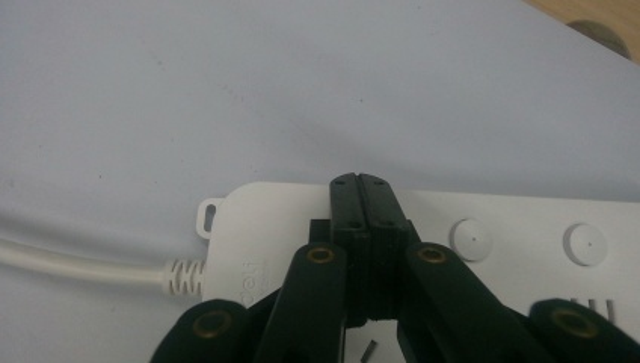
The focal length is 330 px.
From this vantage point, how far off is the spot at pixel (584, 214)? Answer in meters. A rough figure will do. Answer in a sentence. The range from the camera to the spot at pixel (584, 214) is 0.12 m.
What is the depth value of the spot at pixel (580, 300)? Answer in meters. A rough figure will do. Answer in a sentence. The spot at pixel (580, 300) has a depth from the camera of 0.11 m.
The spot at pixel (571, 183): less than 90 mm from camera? No
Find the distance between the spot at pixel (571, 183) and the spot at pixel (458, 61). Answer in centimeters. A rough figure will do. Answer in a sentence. The spot at pixel (571, 183) and the spot at pixel (458, 61) are 8 cm apart.
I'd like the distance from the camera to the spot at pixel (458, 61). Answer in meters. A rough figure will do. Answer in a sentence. The spot at pixel (458, 61) appears at a camera distance of 0.17 m.
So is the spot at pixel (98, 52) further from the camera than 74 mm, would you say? Yes
